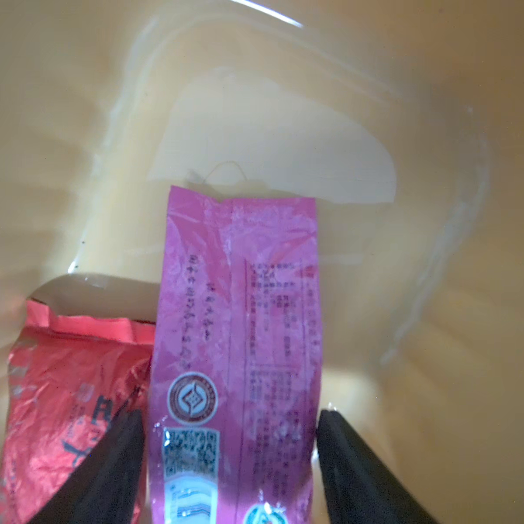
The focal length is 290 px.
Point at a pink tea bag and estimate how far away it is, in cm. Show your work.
Pixel: (237, 363)
Edge pixels: (153, 354), (321, 367)
Apparent size = sqrt((321 - 153)^2 + (367 - 354)^2) = 169 px
Real size ≈ 5.2 cm
Distance = focal length * real size / apparent size = 290 * 5.2 / 169 = 8.9 cm
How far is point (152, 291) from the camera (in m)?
0.123
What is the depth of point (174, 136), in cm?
11.3
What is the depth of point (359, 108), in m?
0.106
